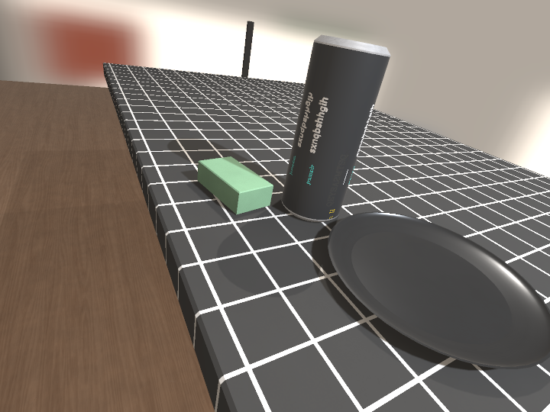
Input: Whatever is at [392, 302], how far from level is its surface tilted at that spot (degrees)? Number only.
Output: 0
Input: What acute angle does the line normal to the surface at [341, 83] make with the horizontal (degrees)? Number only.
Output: 0
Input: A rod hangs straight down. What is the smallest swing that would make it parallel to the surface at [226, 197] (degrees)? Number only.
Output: 0
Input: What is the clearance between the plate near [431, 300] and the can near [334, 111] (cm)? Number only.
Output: 0.9
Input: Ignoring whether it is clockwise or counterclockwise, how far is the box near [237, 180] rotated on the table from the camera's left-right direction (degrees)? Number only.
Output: 50
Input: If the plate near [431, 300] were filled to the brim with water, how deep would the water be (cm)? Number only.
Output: 0.8
